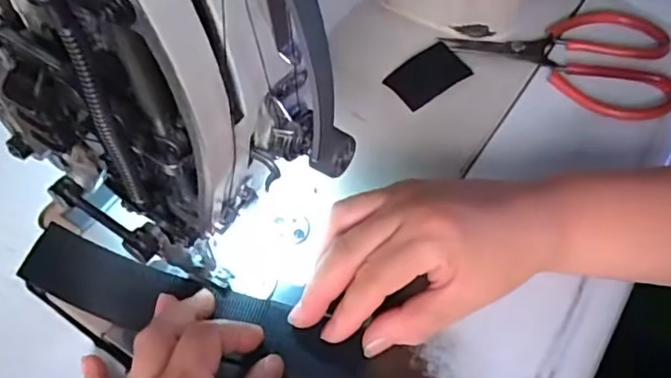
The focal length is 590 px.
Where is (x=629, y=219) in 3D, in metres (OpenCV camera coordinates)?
(0.153, 0.016, 0.307)

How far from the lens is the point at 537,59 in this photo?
0.44 m

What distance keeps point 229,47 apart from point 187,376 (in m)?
0.14

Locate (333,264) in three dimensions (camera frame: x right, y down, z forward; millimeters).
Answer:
(-1, 39, 306)

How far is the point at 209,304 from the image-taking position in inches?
12.72

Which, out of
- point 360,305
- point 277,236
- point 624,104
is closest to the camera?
point 360,305

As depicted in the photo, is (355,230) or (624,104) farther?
(624,104)

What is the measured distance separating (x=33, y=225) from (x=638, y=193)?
13.78 inches

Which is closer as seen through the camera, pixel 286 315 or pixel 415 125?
pixel 286 315

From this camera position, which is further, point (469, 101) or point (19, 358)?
point (469, 101)

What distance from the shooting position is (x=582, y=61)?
1.431 ft

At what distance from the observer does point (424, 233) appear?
0.28 meters

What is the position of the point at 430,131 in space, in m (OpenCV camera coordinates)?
(0.066, -0.040, 0.409)

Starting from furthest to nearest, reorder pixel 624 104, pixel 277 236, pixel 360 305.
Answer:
pixel 624 104
pixel 277 236
pixel 360 305

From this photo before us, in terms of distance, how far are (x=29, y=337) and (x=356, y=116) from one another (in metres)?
0.24

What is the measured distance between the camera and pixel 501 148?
398 mm

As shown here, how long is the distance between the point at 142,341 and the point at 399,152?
0.668 ft

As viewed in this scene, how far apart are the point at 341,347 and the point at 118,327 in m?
0.12

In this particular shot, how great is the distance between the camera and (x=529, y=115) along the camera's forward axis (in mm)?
411

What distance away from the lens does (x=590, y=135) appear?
1.313ft

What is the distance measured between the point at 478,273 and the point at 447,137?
13.3cm

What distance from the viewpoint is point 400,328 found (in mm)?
304

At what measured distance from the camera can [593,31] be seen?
456 mm
